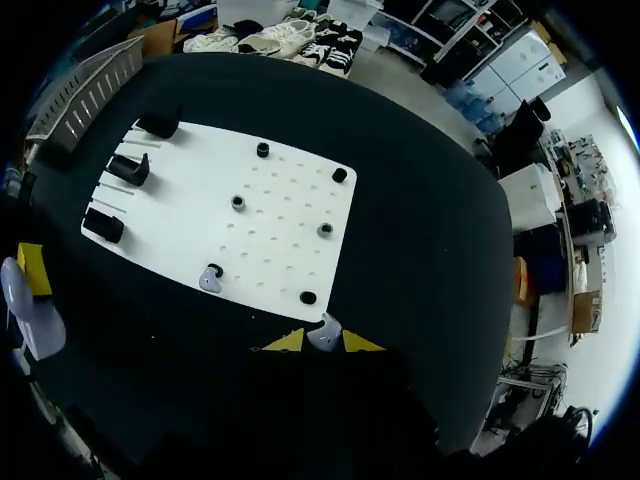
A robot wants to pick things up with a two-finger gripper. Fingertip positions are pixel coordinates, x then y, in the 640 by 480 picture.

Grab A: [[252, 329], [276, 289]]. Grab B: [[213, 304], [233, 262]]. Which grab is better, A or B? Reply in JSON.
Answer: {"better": "B", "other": "misses"}

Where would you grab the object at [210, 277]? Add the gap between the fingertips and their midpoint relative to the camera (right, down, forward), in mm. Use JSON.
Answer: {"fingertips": [[199, 311], [231, 245]], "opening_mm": 61, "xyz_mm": [-88, 22, 151]}

